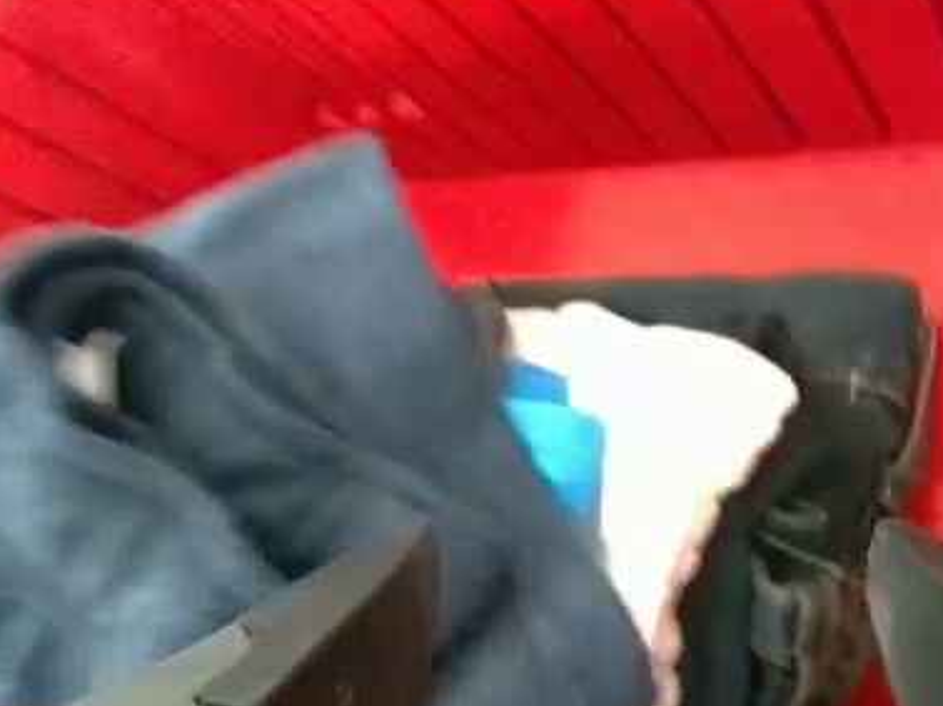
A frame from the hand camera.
gripper advance needed to reach the grey garment at <148, 442> (mm): 48
required lateral move for the grey garment at <148, 442>: left
